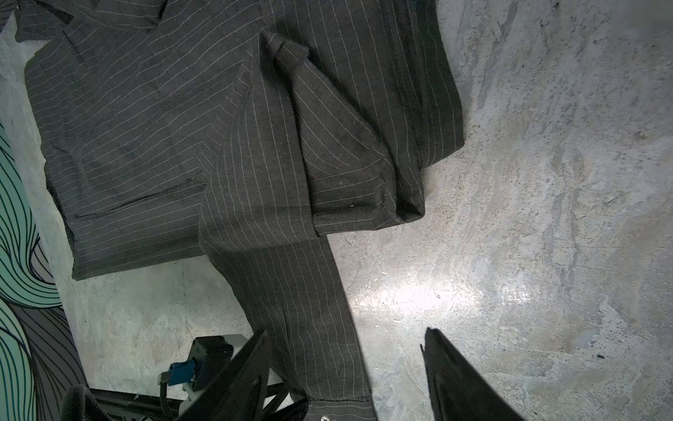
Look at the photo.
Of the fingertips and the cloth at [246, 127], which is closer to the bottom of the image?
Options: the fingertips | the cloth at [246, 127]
the fingertips
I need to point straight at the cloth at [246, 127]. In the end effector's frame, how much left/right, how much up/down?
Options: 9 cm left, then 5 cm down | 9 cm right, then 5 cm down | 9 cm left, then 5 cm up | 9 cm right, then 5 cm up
9 cm left, then 5 cm up
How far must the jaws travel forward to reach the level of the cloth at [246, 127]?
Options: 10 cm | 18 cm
18 cm
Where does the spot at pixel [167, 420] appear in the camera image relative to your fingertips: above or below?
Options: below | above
below
